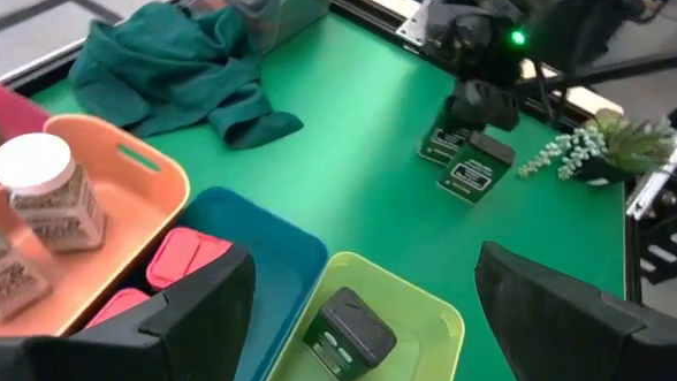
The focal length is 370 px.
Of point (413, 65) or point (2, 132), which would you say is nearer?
point (2, 132)

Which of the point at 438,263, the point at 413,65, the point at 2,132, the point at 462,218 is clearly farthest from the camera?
the point at 413,65

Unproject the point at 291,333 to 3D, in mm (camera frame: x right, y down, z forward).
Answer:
(-35, 105, 271)

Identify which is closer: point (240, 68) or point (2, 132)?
point (2, 132)

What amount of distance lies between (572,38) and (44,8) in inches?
89.36

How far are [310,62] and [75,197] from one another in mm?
393

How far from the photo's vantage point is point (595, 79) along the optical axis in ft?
1.821

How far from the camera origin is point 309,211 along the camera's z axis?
423 mm

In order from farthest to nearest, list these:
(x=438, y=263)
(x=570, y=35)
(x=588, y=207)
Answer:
1. (x=588, y=207)
2. (x=438, y=263)
3. (x=570, y=35)

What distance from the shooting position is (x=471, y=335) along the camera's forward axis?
0.385 m

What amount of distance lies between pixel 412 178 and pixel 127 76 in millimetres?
363

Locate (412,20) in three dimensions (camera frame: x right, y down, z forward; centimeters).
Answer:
(13.6, -31.4, 69.5)

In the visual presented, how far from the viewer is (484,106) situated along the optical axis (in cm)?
35.7

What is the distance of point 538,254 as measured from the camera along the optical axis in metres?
0.468

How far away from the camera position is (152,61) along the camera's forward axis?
16.19 inches

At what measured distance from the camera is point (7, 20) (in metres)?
1.636

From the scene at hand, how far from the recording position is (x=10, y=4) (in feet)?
5.585

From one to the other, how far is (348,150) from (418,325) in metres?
0.238

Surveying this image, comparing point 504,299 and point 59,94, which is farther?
point 59,94

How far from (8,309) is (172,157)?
0.204m

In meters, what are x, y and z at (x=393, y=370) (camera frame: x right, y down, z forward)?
(0.050, 0.167, 0.342)

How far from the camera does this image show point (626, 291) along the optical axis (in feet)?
1.541

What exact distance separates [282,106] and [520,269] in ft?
1.504
